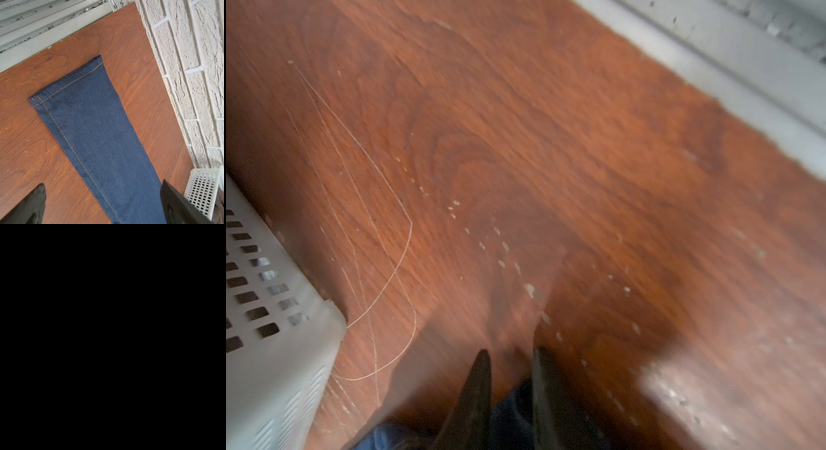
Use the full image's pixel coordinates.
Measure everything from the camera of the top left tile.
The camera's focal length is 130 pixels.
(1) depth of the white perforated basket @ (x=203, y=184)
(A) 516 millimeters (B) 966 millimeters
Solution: A
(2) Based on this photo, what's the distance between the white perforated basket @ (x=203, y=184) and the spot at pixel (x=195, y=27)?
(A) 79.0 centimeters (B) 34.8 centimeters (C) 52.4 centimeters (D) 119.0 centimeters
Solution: C
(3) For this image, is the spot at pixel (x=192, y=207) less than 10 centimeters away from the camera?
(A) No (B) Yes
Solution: B
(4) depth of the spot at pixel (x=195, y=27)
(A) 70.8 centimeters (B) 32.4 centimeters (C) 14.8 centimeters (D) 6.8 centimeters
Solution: B
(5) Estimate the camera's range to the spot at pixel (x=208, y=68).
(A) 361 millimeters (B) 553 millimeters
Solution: A
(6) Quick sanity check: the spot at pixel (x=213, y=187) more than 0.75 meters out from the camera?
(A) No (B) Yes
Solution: A
